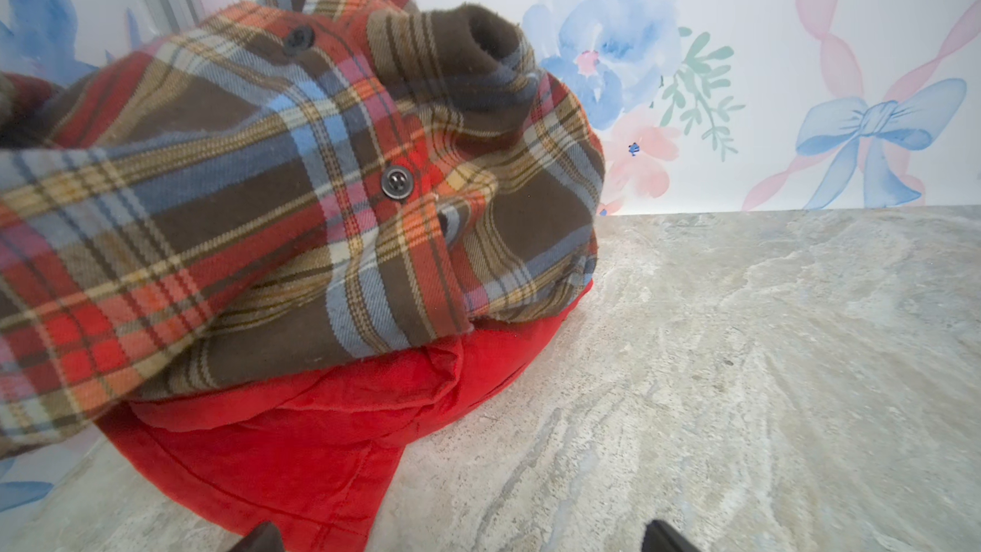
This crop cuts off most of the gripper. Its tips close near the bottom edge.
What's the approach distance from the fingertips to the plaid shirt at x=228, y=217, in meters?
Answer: 0.050 m.
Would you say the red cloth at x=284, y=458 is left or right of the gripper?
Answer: Left.
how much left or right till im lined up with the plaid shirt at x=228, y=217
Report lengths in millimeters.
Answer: Left 67 mm.
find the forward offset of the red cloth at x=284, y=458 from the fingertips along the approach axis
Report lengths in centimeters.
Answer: 9.2 cm.
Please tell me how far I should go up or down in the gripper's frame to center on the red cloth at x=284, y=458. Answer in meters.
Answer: Down 0.065 m.
